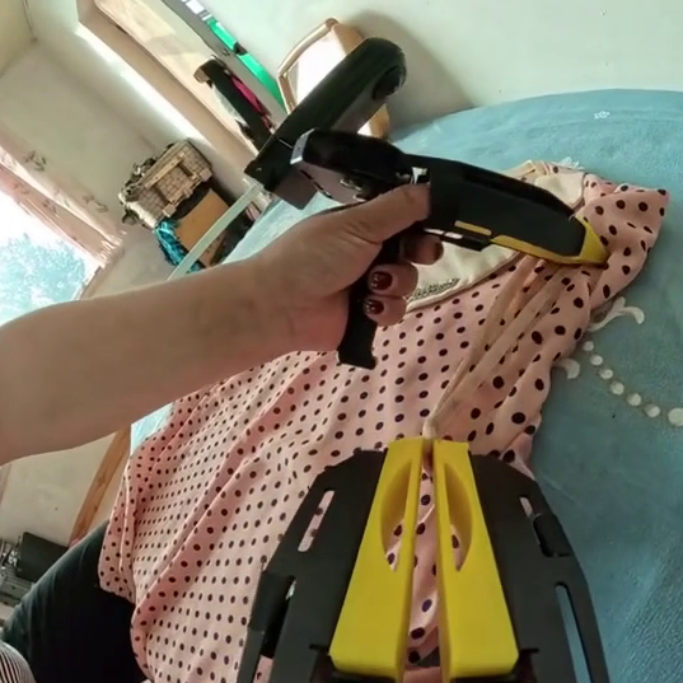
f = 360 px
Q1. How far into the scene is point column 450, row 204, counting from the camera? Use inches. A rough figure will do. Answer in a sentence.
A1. The depth is 7 in.

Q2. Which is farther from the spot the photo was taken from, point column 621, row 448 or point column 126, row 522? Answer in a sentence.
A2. I'd go with point column 126, row 522.

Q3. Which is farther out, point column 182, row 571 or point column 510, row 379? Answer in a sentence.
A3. Point column 182, row 571 is farther.

